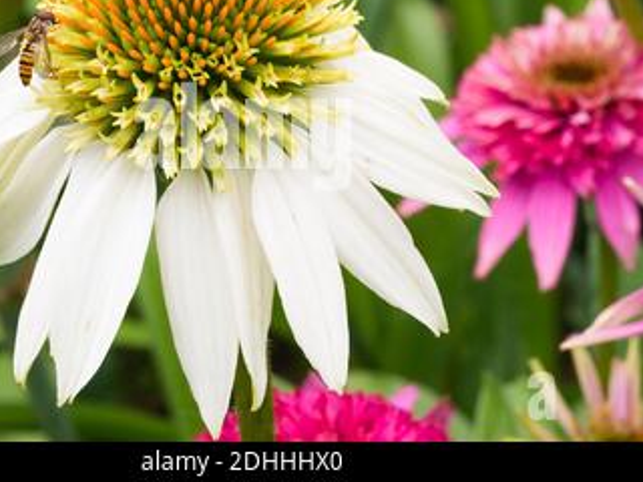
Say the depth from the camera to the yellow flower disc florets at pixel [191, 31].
In this image, the depth of the yellow flower disc florets at pixel [191, 31] is roughly 26.3 cm.
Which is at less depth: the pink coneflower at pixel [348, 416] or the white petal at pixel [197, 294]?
Depth-wise, of the pink coneflower at pixel [348, 416] and the white petal at pixel [197, 294], the nearer is the white petal.
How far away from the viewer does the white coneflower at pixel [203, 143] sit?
The camera is separated from the white coneflower at pixel [203, 143] by 25.6 cm.
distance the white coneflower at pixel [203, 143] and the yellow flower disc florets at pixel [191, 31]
The yellow flower disc florets at pixel [191, 31] lies at a distance from the white coneflower at pixel [203, 143] of about 1.4 cm.
